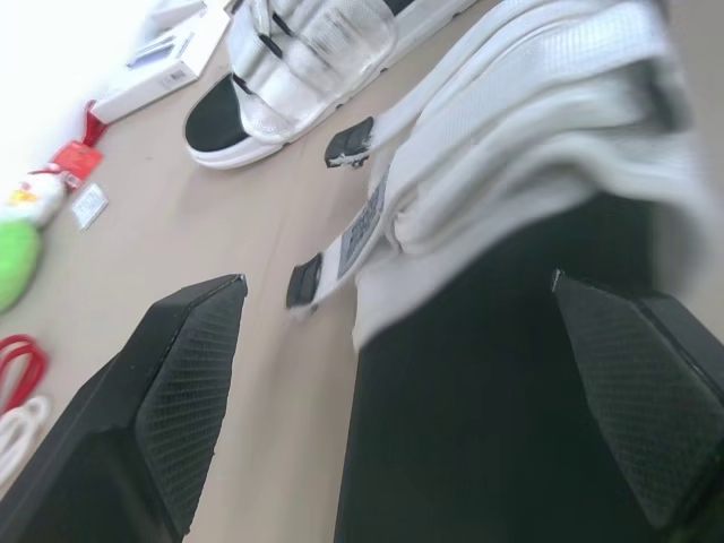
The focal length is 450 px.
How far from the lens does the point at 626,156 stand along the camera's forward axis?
0.089 meters

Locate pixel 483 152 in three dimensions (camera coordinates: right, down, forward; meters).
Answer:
(0.028, -0.027, 0.105)

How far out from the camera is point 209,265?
0.250 metres

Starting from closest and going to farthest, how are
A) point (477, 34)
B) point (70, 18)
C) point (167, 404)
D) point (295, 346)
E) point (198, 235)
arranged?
point (167, 404) < point (477, 34) < point (295, 346) < point (198, 235) < point (70, 18)

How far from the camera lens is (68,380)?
0.266 m

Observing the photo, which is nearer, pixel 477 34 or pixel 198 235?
pixel 477 34

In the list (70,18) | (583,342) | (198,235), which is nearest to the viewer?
(583,342)

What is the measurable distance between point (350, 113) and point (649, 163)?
195 mm

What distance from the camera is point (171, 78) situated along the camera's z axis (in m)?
0.442

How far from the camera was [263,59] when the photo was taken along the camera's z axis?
0.251m

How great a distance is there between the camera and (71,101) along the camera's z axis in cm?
51.8

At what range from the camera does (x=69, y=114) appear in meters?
0.513

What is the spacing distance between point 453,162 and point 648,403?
67 mm

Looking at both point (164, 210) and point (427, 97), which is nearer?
point (427, 97)

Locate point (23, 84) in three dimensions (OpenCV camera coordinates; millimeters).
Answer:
(-369, -195, 476)

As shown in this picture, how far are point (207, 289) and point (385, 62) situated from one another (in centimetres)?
22.1

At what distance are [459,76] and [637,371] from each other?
94 millimetres

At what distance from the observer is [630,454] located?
7.3 centimetres

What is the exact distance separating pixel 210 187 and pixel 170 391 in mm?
261

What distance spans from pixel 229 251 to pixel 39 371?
16.5cm

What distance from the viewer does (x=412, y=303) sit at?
0.139 metres

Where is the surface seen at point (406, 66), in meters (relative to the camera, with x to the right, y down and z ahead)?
(0.024, -0.114, 0.255)

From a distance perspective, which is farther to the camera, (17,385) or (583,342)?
(17,385)
